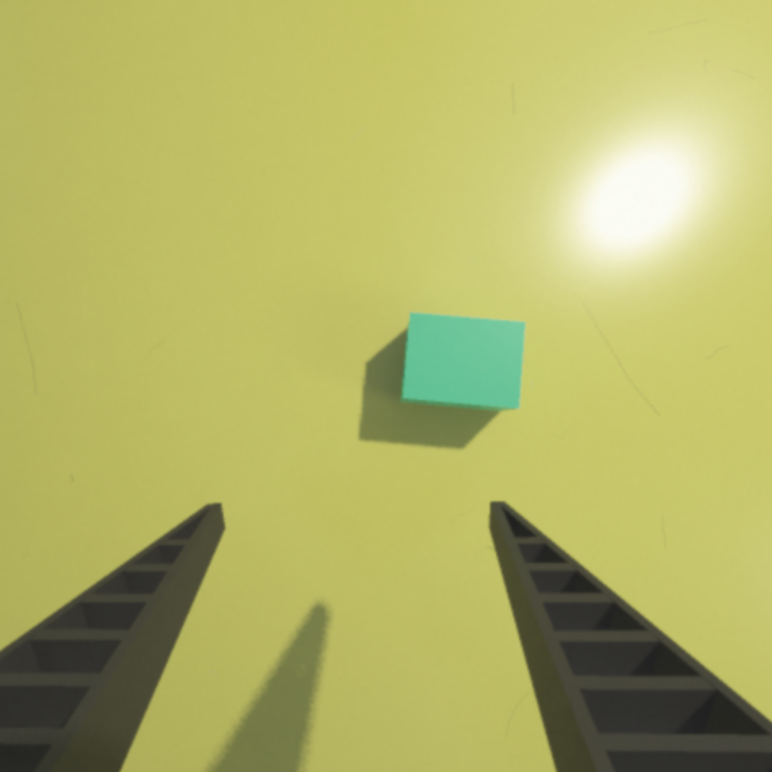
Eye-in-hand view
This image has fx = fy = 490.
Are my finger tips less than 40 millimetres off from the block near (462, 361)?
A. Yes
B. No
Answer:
B. No
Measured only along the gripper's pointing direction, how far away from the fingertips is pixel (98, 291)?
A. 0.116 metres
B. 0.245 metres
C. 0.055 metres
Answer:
A. 0.116 metres
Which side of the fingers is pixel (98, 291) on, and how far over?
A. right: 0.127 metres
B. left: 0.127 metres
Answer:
B. left: 0.127 metres
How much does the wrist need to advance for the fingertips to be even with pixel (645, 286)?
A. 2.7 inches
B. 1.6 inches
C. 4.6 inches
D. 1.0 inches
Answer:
C. 4.6 inches
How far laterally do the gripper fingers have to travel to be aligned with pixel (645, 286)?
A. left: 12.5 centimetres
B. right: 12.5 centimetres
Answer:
B. right: 12.5 centimetres
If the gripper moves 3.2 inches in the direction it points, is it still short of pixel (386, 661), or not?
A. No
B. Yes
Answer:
A. No
